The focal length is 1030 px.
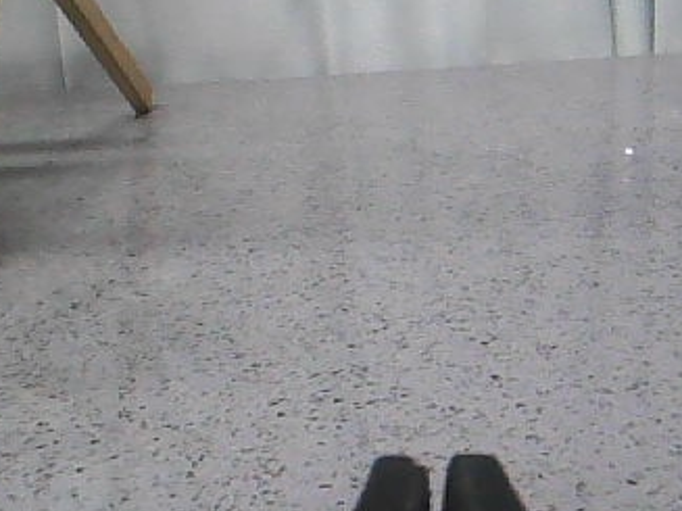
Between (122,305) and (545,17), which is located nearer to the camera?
(122,305)

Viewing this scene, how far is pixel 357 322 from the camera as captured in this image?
1.186 feet

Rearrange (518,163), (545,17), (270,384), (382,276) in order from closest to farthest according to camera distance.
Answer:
(270,384) → (382,276) → (518,163) → (545,17)

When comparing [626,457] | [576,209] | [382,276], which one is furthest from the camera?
[576,209]

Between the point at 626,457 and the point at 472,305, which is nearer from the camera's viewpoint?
the point at 626,457

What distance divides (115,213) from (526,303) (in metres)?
0.218

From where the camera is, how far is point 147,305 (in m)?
0.394

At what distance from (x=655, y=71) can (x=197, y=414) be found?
0.423 m

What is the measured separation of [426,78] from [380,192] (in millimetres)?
209

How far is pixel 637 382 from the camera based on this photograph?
0.993 ft

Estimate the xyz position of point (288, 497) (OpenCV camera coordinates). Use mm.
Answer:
(-13, 63, 274)

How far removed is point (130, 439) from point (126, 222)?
0.608ft

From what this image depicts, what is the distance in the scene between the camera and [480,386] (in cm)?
31.2

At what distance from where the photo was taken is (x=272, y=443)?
0.980 ft

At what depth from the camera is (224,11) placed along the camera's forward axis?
2.280ft

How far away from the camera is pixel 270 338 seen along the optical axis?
14.09 inches

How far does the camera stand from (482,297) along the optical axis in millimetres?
367

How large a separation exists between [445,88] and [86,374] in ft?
1.168

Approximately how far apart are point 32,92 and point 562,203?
0.423 m

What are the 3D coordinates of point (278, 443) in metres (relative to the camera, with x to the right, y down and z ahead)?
(-0.018, 0.054, 0.298)

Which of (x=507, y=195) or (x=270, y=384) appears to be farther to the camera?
(x=507, y=195)

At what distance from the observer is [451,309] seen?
36.1 cm

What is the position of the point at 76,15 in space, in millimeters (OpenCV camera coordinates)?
(-137, -125, 551)
